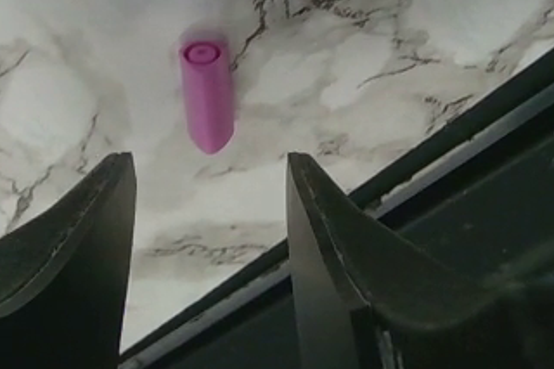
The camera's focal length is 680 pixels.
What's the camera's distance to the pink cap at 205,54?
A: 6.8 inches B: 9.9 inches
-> A
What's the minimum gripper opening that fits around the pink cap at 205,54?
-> 0.5 inches
